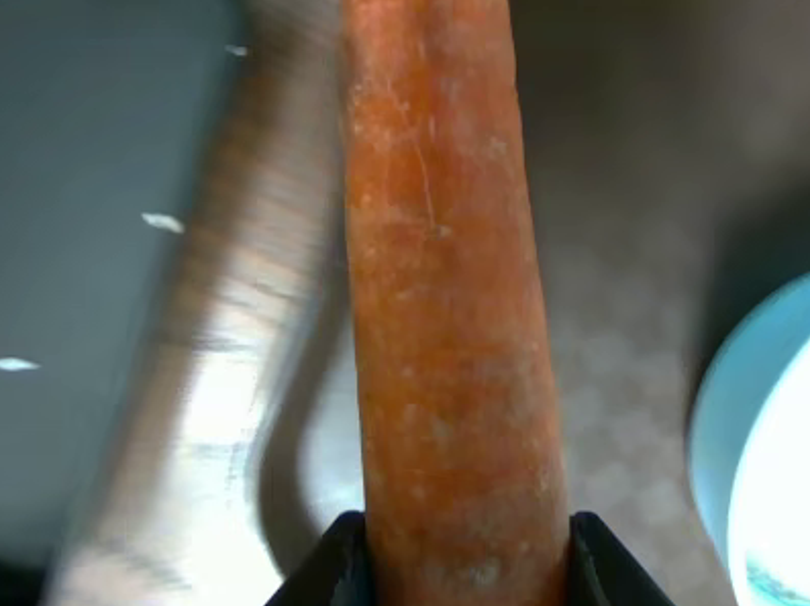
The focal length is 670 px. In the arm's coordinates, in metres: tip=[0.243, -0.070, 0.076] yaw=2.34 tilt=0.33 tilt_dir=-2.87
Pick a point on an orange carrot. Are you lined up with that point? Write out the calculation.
Orange carrot: at (456, 372)
Going straight down, the gripper lands at: (452, 550)
Error right in the picture ~ -0.001 m
Error up in the picture ~ 0.029 m
Picture right, in the arm's axes = (cos(yaw), sin(yaw)) = (cos(2.34), sin(2.34)) = (-0.696, 0.718)
Picture up, in the arm's axes = (-sin(yaw), cos(yaw)) = (-0.718, -0.696)
Move = error right * picture right + error up * picture up = -0.001 * (-0.696, 0.718) + 0.029 * (-0.718, -0.696) = (-0.020, -0.021) m
New position = tip + move = (0.243, -0.070) + (-0.020, -0.021) = (0.223, -0.091) m
Length of the move = sqrt((-0.020)**2 + (-0.021)**2) = 0.029 m
Lined up (within 0.02 m)? 0.029 >= 0.02, so no
